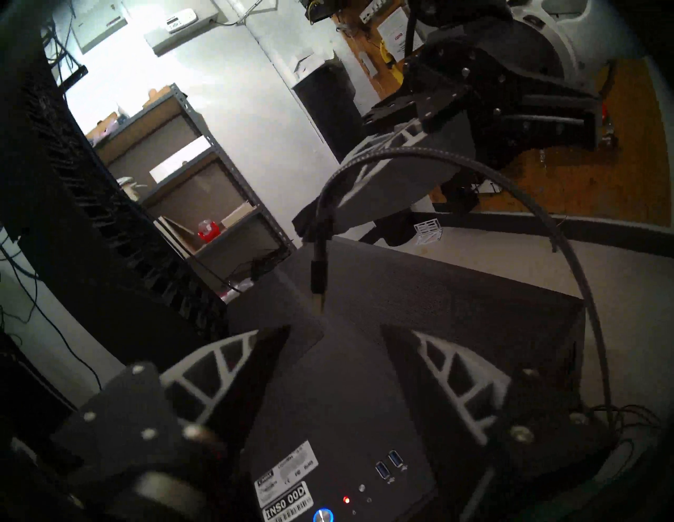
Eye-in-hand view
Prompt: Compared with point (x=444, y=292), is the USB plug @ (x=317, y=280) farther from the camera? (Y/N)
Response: N.

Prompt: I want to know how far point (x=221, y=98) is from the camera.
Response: Approx. 145.3 cm.

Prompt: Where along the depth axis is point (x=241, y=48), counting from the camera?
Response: Approx. 142.9 cm.

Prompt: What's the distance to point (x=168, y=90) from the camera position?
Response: Approx. 107.7 cm.

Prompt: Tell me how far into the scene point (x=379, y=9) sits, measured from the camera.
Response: Approx. 84.5 cm.

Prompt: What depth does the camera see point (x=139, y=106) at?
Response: Approx. 127.0 cm.

